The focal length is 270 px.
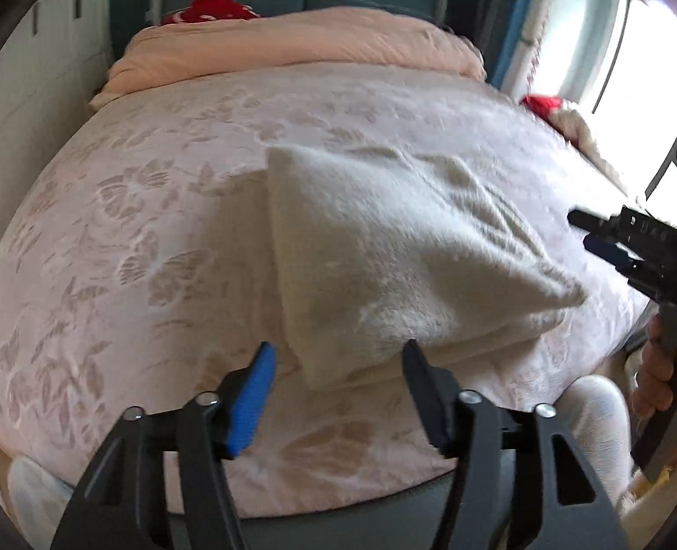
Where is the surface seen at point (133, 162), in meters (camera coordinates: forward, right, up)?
(0.320, -0.333, 0.183)

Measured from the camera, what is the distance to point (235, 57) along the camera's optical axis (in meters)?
0.625

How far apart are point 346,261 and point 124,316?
0.200m

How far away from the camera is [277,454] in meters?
0.152

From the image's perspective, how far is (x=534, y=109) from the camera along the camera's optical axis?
1222 millimetres

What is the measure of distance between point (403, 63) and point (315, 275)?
1.186 metres

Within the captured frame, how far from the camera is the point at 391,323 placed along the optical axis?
0.151m

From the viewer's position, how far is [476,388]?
19.0 cm

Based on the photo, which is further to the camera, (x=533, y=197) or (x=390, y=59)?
(x=390, y=59)

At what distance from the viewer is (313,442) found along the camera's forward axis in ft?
0.525

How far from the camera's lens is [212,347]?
185mm

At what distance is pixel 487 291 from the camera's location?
0.164 metres

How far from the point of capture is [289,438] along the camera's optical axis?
15.9cm

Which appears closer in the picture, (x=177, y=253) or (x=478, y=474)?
(x=478, y=474)

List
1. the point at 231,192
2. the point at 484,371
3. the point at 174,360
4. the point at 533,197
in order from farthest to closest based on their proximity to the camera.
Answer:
1. the point at 533,197
2. the point at 231,192
3. the point at 484,371
4. the point at 174,360

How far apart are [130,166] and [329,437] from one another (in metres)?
0.459

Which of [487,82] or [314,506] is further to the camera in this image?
[487,82]

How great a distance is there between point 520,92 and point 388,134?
181.1cm

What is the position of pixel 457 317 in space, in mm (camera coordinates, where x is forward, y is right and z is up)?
(163, 77, -28)

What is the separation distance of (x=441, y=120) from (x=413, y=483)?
0.647 m

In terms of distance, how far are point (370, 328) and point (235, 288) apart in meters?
0.125

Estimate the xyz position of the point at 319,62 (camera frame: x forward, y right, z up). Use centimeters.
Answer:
(74.7, -6.7, 75.2)

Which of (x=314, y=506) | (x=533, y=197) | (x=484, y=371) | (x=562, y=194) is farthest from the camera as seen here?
(x=562, y=194)
